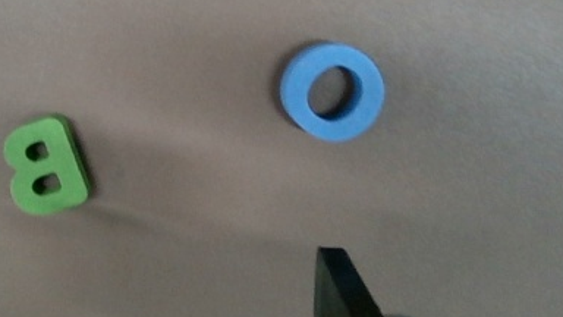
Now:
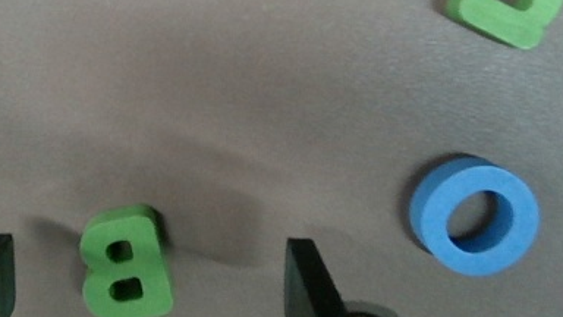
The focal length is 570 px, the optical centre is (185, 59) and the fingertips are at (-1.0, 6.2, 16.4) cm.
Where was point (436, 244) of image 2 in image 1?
[302, 118]
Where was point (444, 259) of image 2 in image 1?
[311, 129]
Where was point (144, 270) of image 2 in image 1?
[59, 166]
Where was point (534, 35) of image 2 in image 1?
out of view
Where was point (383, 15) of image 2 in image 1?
out of view
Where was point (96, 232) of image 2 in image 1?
[15, 137]
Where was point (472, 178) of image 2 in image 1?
[323, 57]
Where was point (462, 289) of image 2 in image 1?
[330, 156]
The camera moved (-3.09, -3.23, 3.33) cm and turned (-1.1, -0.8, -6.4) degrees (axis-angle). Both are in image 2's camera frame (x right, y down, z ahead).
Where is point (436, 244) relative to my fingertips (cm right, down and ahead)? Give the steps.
Same point in image 1: (302, 118)
Lens distortion: small
Without the rotation = (302, 118) rotated by (1.1, 0.8, 6.4) degrees = (303, 120)
Parallax in x = 303 − 436 = -133 px
Pixels from centre = 303 − 185 = 118 px
Depth = (focal length × move right − pixels from centre × move ahead) / parallax = (570 × (-3.09) − 118 × 3.33) / (-133) = (-1761.3 − 392.94) / (-133) = -2154.24 / (-133) = 16.2 cm
Right of the camera = (x − centre x) × depth / focal length = (436 − 185) × 16.2 / 570 = 7.1 cm
Down from the camera = (y − centre y) × depth / focal length = (244 − 59) × 16.2 / 570 = 5.3 cm
From the fingertips = (right, down, depth) − fingertips = (7.1, 5.3, 16.2) − (-1.0, 6.2, 16.4) = (8.1, -0.9, -0.2) cm
Between the fingers? no
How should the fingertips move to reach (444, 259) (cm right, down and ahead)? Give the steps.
Same point in image 1: (311, 129)
Lens distortion: small
Without the rotation = (311, 129) rotated by (1.1, 0.8, 6.4) degrees = (311, 132)
Parallax in x = 311 − 444 = -133 px
Pixels from centre = 311 − 185 = 126 px
Depth = (focal length × move right − pixels from centre × move ahead) / parallax = (570 × (-3.09) − 126 × 3.33) / (-133) = (-1761.3 − 419.58) / (-133) = -2180.88 / (-133) = 16.4 cm
Right of the camera ≈ 7.6 cm
Down from the camera ≈ 5.8 cm
From the fingertips = (right, down, depth) − fingertips = (7.6, 5.8, 16.4) − (-1.0, 6.2, 16.4) = (8.6, -0.4, 0.0) cm
Between the fingers? no
